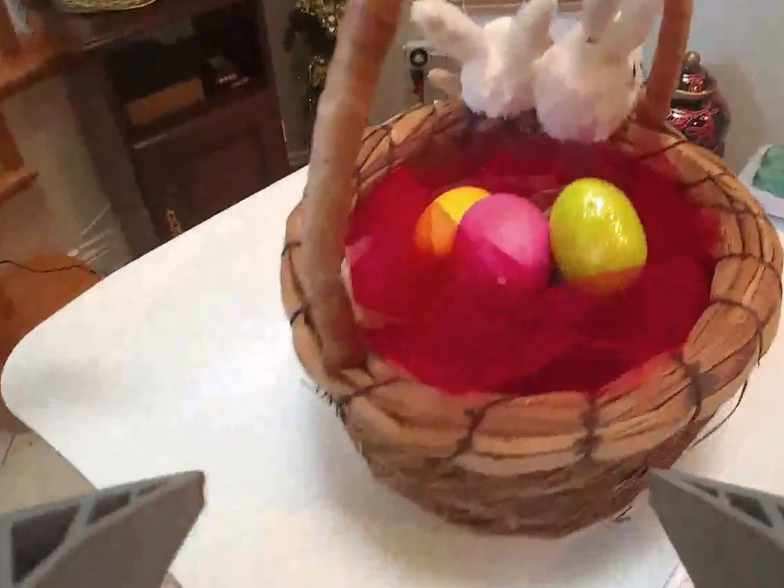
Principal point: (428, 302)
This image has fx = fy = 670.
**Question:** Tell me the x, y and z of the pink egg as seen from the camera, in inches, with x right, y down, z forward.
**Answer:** (1.2, -1.0, 10.2)

